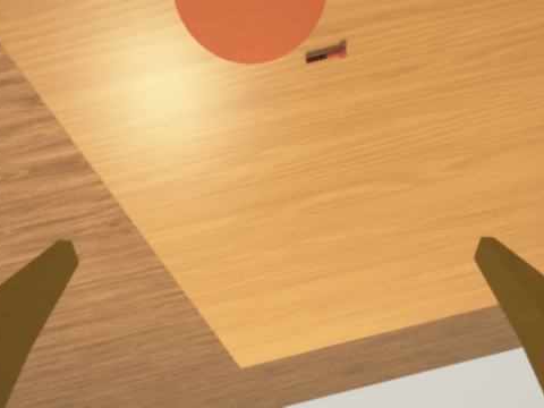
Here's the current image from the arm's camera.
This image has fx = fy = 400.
- Could you estimate how far pixel (78, 111) is from the camera?
(A) 27.7 cm
(B) 50.5 cm
- (A)
- Verify: the bolt at pixel (329, 56) has smaller depth from the camera than pixel (153, 220).
(A) No
(B) Yes
- (B)
- How far away does pixel (375, 151) sit from the point where this was shot?
(A) 19.7 cm
(B) 35.2 cm
- (B)
- Is pixel (58, 323) set back farther from the camera than pixel (346, 59)?
(A) No
(B) Yes
- (B)
- Pixel (153, 220) is how far from the bolt at pixel (329, 56)?
(A) 21.6 cm
(B) 4.4 cm
(C) 12.7 cm
(D) 7.5 cm
- (A)
- What's the distance to pixel (211, 226) from the camera position?
(A) 39.4 cm
(B) 177.2 cm
(C) 18.6 cm
(D) 83.5 cm
- (A)
- Pixel (375, 151) and pixel (329, 85): distance?
(A) 4.7 cm
(B) 8.8 cm
- (B)
